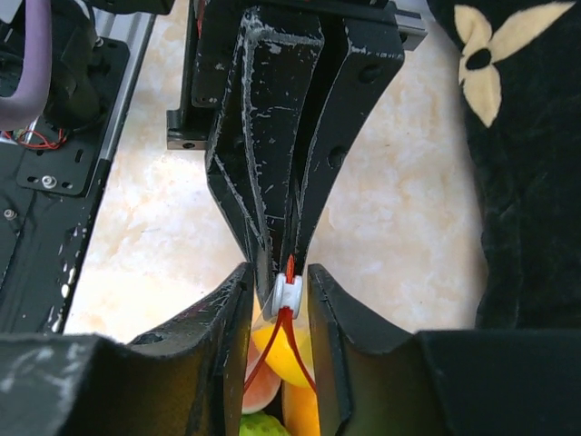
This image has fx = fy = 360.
<question>Is the surface at (212, 339) further back in the scene than the surface at (319, 193)?</question>
<answer>No.</answer>
<question>How far is the surface at (236, 282) from me, looking through this camera? (in cm) A rough figure will do.</question>
<answer>Estimated at 12 centimetres.</answer>
<question>What distance is the surface at (91, 279) from the camera at? (in cm) A rough figure will do.</question>
<answer>Approximately 36 centimetres.</answer>
<question>Can you estimate how far the surface at (203, 213) is from the surface at (236, 282)? (in cm) A rough figure will do.</question>
<answer>29 centimetres or so.</answer>
<question>Would you say the surface at (203, 213) sits under 20 centimetres away from the camera?</question>
<answer>No.</answer>
<question>Distance, the surface at (91, 279) to the surface at (319, 193)? (in cm) A rough figure will do.</question>
<answer>I'd say 32 centimetres.</answer>
<question>Find out if the surface at (29, 421) is farther than 5 centimetres from the camera</question>
<answer>No.</answer>
